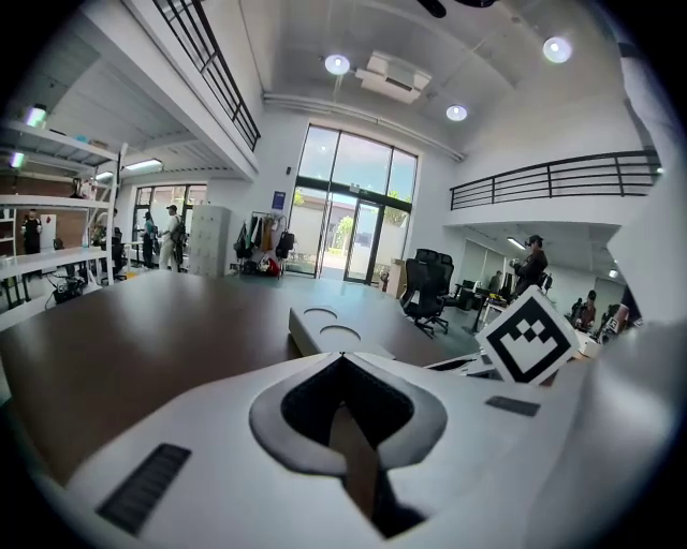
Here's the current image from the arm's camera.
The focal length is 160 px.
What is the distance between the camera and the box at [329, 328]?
About 0.34 meters
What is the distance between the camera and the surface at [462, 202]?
About 4.27 meters
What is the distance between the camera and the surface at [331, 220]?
About 4.59 meters
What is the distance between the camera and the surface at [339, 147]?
About 4.13 meters
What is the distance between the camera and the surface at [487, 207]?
About 3.35 meters
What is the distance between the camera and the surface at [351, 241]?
About 4.82 meters
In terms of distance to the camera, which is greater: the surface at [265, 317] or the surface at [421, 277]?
The surface at [421, 277]
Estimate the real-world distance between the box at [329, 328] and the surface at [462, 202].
About 6.05 meters
